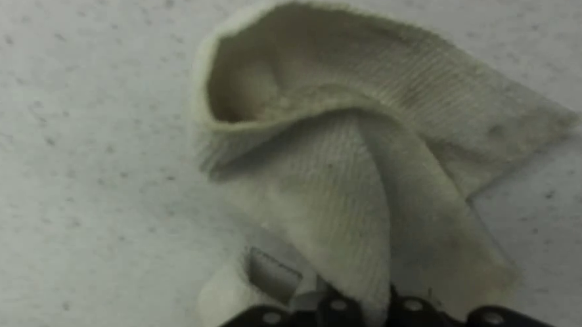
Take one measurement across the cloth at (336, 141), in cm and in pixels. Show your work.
Actual span ≈ 11.0 cm
Edges: (196, 61), (480, 224)
Span in the image = √((480 - 196)² + (224 - 61)²) = 327 px
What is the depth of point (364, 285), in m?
0.136
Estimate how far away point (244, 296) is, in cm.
16.9
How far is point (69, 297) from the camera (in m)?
0.203
